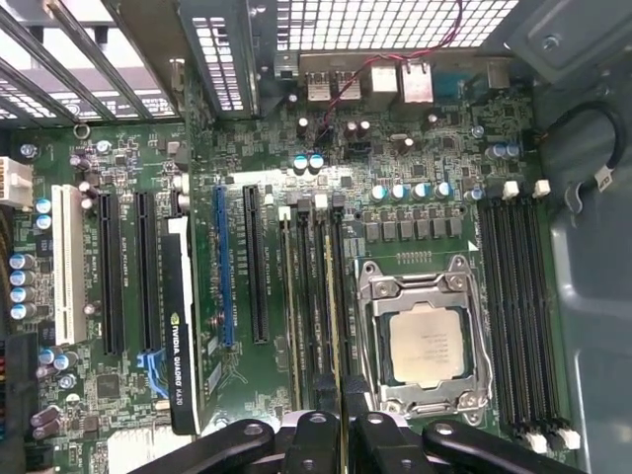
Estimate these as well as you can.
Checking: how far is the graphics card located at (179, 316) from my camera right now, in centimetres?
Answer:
That's 15.8 centimetres.
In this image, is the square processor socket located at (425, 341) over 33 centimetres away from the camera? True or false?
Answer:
false
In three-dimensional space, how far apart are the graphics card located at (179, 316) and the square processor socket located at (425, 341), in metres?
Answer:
Roughly 0.142 metres.
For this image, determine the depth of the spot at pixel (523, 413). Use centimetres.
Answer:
Looks like 23.5 centimetres.
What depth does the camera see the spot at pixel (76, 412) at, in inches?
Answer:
The depth is 8.5 inches.
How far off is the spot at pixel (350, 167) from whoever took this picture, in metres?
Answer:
Around 0.241 metres.
